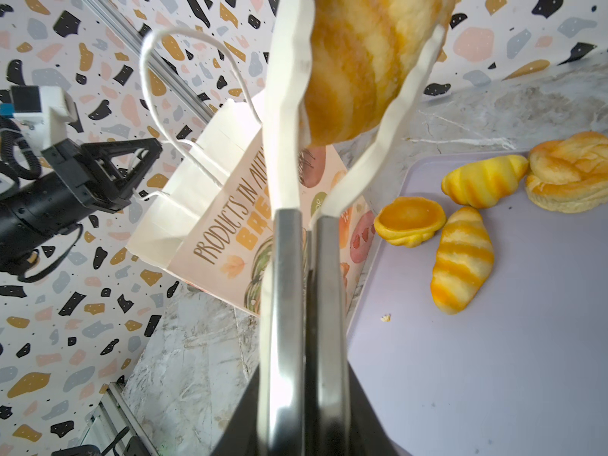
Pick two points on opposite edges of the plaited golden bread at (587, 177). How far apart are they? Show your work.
Actual span ≈ 7.4 cm
Endpoints: (576, 134), (595, 206)
Span in pixels = √((595 − 576)² + (206 − 134)²) = 74 px
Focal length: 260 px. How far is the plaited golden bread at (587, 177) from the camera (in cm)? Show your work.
Depth = focal length × actual span ÷ span in pixels = 260 × 7.4 ÷ 74 = 26.0 cm
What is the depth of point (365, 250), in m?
0.404
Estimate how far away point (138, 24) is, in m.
0.642
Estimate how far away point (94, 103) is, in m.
0.626
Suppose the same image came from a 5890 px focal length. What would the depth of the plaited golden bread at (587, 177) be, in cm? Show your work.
Depth = focal length × actual span ÷ span in pixels = 5890 × 7.4 ÷ 74 = 589.0 cm
